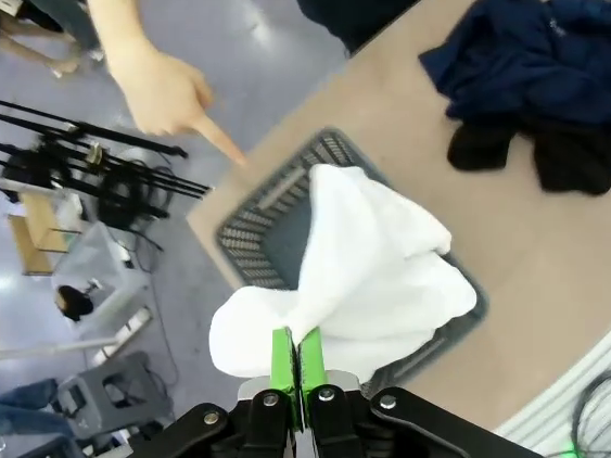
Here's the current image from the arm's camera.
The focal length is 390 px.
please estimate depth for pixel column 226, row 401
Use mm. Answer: Somewhere near 1583 mm.
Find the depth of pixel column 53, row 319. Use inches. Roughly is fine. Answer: Its depth is about 84 in.
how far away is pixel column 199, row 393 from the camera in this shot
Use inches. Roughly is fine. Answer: Approximately 64 in.
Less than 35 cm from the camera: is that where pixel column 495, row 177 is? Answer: no
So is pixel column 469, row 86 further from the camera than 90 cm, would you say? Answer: no
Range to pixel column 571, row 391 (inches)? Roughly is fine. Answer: Roughly 22 in.
